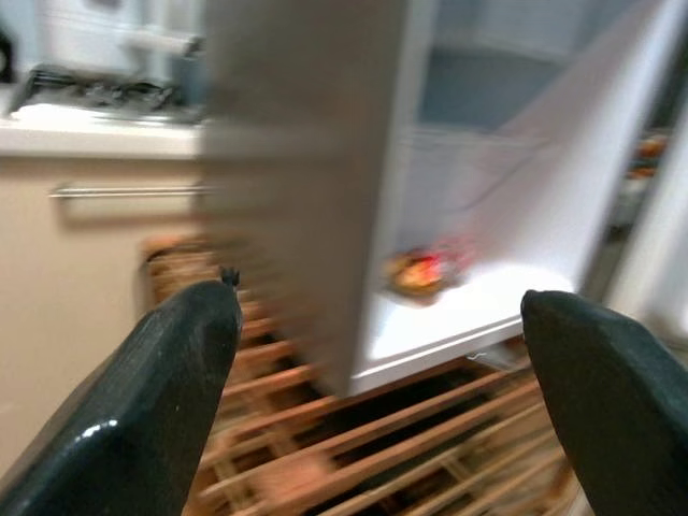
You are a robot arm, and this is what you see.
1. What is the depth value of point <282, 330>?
Maybe 460 millimetres.
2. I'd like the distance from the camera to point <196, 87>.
It's roughly 886 millimetres from the lens.
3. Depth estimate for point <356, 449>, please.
370 millimetres or so.
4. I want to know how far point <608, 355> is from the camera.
Point <608, 355> sits about 71 millimetres away.
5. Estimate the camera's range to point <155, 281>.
The depth is 657 millimetres.
